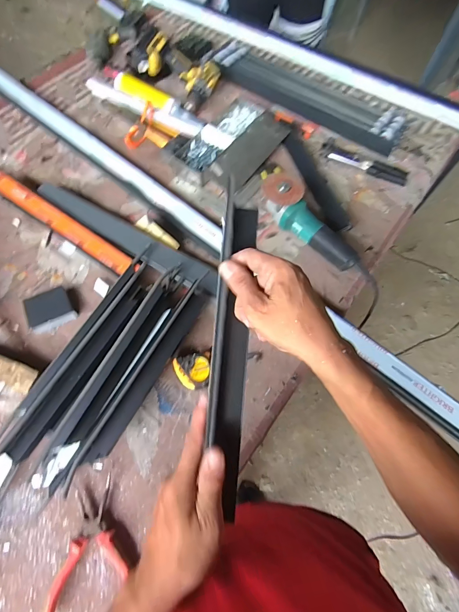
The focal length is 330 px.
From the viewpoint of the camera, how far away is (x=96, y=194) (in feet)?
2.699

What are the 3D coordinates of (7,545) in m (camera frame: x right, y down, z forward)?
(-0.355, 0.384, 0.527)

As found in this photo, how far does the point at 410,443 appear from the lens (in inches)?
11.31

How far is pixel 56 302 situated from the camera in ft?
2.229

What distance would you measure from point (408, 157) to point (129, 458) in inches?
38.87

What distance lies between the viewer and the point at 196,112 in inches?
37.33

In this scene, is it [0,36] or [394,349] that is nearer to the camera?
[394,349]

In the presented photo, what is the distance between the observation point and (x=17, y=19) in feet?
6.598

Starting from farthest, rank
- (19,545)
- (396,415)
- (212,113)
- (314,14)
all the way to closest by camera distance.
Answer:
(314,14), (212,113), (19,545), (396,415)

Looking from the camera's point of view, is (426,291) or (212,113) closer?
(212,113)

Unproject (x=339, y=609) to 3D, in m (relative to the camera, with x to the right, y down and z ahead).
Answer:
(0.082, 0.226, 0.250)

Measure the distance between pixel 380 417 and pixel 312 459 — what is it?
3.471 ft

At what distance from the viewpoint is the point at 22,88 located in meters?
0.901

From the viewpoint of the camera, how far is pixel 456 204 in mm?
1604

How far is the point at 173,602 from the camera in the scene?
27.3 centimetres

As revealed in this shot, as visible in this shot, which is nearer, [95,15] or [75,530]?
[75,530]

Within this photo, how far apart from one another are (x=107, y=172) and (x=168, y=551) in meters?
0.813

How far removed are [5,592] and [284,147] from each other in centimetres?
107.0

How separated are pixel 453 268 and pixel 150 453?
171.6 centimetres

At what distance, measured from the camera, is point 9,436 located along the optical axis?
54.9cm

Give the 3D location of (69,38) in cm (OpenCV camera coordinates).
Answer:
(-98.9, -165.2, 200.8)

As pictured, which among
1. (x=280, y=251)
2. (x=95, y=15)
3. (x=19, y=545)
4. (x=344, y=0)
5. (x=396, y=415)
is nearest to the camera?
(x=396, y=415)

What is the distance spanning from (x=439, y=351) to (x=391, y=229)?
83.5cm
